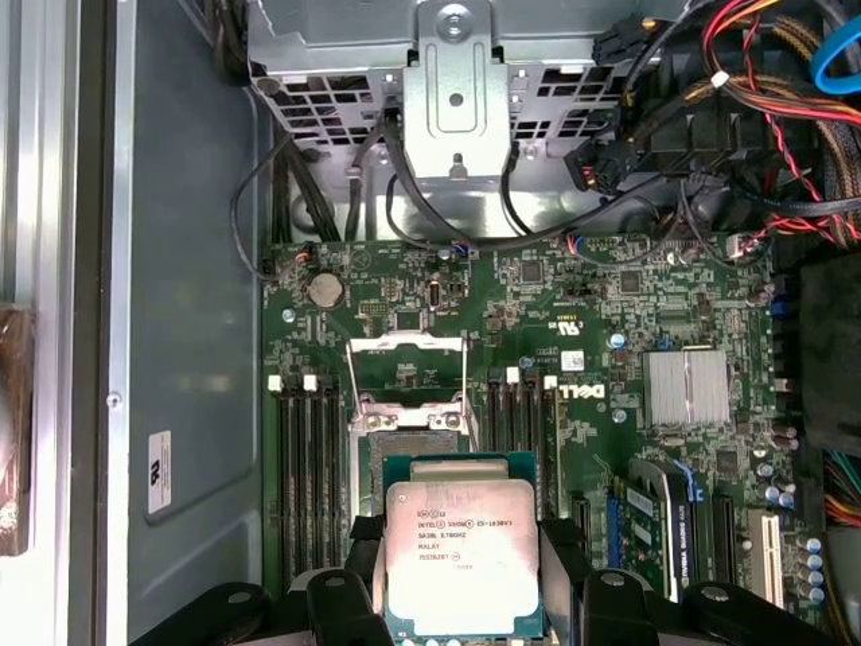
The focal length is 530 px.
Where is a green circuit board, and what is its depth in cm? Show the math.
Pixel: (560, 322)
Edge pixels: (263, 421), (774, 397)
Span in pixels = √((774 − 263)² + (421 − 397)²) = 512 px
True span ≈ 30.2 cm
Distance from the camera = focal length × true span ÷ span in pixels = 530 × 30.2 ÷ 512 = 31.3 cm
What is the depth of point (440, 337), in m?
0.318
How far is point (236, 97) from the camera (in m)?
0.295
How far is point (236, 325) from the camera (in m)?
0.289
